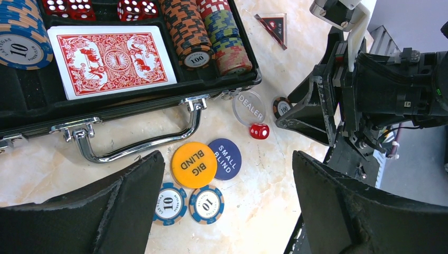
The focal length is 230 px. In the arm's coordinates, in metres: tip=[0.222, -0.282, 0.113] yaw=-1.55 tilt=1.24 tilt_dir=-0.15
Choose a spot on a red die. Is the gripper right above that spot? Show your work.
Red die: at (259, 129)
Spot straight below the gripper: (183, 174)
Gap right in the picture ≈ 0.087 m
Gap up in the picture ≈ 0.057 m
Picture right, in the arm's axes = (cos(yaw), sin(yaw)) = (cos(-1.55), sin(-1.55)) = (0.021, -1.000)
Picture up, in the arm's axes = (-sin(yaw), cos(yaw)) = (1.000, 0.021)
Move = gap right × picture right + gap up × picture up = 0.087 × (0.021, -1.000) + 0.057 × (1.000, 0.021) = (0.059, -0.086) m
Target = tip + move = (0.222, -0.282) + (0.059, -0.086) = (0.281, -0.368) m
Distance to move = √(0.059² + (-0.086)²) = 0.104 m
Lined up (within 0.02 m)? 0.104 ≥ 0.02, so no
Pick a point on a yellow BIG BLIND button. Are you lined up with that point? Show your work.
Yellow BIG BLIND button: at (193, 162)
Spot straight below the gripper: (183, 174)
Gap right in the picture ≈ 0.009 m
Gap up in the picture ≈ 0.012 m
Picture right, in the arm's axes = (cos(yaw), sin(yaw)) = (cos(-1.55), sin(-1.55)) = (0.021, -1.000)
Picture up, in the arm's axes = (-sin(yaw), cos(yaw)) = (1.000, 0.021)
Move = gap right × picture right + gap up × picture up = 0.009 × (0.021, -1.000) + 0.012 × (1.000, 0.021) = (0.012, -0.009) m
Target = tip + move = (0.222, -0.282) + (0.012, -0.009) = (0.234, -0.291) m
Distance to move = √(0.012² + (-0.009)²) = 0.015 m
Lined up (within 0.02 m)? 0.015 < 0.02, so yes
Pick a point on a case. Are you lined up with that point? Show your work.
Case: at (38, 112)
Spot straight below the gripper: (183, 174)
Gap right in the picture ≈ -0.118 m
Gap up in the picture ≈ 0.029 m
Picture right, in the arm's axes = (cos(yaw), sin(yaw)) = (cos(-1.55), sin(-1.55)) = (0.021, -1.000)
Picture up, in the arm's axes = (-sin(yaw), cos(yaw)) = (1.000, 0.021)
Move = gap right × picture right + gap up × picture up = -0.118 × (0.021, -1.000) + 0.029 × (1.000, 0.021) = (0.027, 0.119) m
Target = tip + move = (0.222, -0.282) + (0.027, 0.119) = (0.249, -0.163) m
Distance to move = √(0.027² + 0.119²) = 0.122 m
Lined up (within 0.02 m)? 0.122 ≥ 0.02, so no
